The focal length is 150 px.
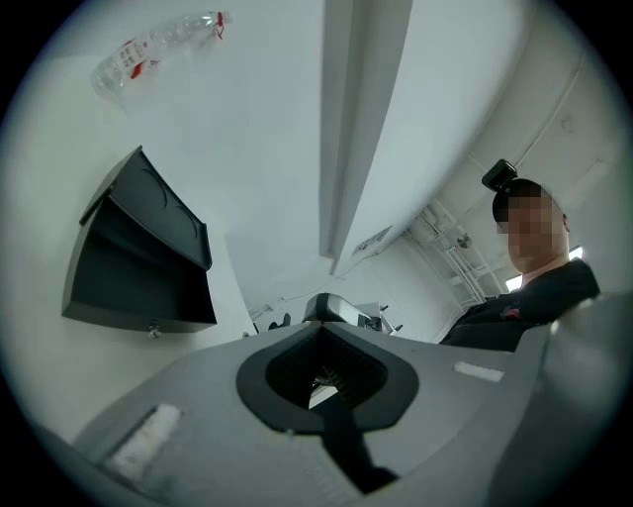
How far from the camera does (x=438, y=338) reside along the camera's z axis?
174.5 cm

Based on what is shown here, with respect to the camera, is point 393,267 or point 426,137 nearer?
point 426,137

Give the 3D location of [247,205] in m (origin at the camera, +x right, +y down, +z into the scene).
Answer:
(-0.304, -0.202, 0.598)

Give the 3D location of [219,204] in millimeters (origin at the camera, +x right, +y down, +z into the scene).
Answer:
(-389, -187, 512)

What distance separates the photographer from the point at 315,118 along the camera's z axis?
1.369ft

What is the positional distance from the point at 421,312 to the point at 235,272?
2449mm

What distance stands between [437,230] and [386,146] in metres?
2.02

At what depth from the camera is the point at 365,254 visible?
192.0 cm

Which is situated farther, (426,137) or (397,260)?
(397,260)

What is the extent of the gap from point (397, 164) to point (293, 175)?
0.51 m

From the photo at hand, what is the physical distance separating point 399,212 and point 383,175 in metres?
0.76

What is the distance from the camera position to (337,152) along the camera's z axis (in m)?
0.60

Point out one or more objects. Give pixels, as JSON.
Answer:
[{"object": "small knob", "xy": [153, 330]}]

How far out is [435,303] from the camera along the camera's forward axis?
1.95 metres

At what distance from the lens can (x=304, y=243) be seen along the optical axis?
1145 mm

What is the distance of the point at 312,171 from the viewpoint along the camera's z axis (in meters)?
0.63

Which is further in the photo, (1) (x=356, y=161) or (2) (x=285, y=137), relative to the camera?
(1) (x=356, y=161)

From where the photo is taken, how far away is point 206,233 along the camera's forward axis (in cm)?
31.5
